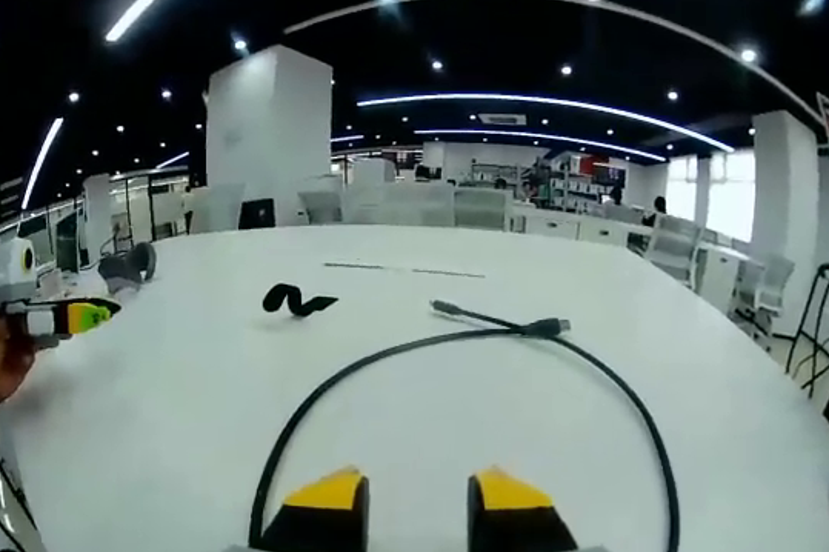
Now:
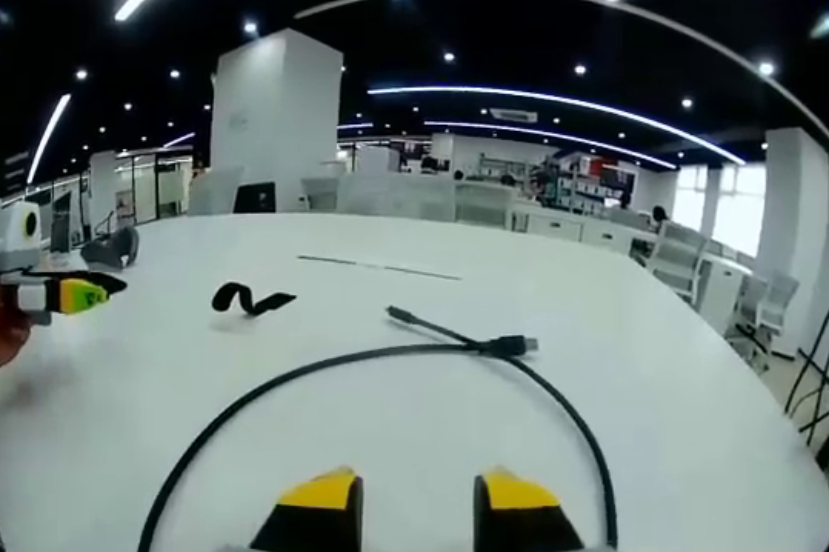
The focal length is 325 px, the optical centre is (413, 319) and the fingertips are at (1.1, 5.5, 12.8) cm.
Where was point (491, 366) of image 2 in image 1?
[535, 347]
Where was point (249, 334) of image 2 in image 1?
[303, 333]
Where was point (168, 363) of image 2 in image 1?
[225, 365]
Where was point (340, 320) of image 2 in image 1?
[387, 316]
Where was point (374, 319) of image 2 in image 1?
[419, 312]
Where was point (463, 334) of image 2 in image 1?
[505, 320]
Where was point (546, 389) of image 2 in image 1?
[592, 362]
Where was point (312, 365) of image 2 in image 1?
[373, 355]
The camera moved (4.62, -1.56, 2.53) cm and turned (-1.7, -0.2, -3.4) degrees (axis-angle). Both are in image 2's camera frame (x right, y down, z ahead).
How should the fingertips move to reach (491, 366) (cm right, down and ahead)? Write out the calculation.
Match in image 1: (535, 347)
Lens distortion: too large to triangulate
Depth by eye ~ 25.3 cm
Right of the camera ~ 6.2 cm
Down from the camera ~ 3.8 cm
From the fingertips = (right, down, depth) - fingertips = (6.2, 3.8, 25.3) - (1.1, 5.5, 12.8) = (5.1, -1.7, 12.5) cm
Would the fingertips close on that exact spot? no
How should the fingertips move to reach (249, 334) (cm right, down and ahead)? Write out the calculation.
Match in image 1: (303, 333)
Lens distortion: too large to triangulate
Depth by eye ~ 27.8 cm
Right of the camera ~ -15.4 cm
Down from the camera ~ 1.4 cm
From the fingertips = (right, down, depth) - fingertips = (-15.4, 1.4, 27.8) - (1.1, 5.5, 12.8) = (-16.5, -4.1, 15.0) cm
Would the fingertips close on that exact spot? no
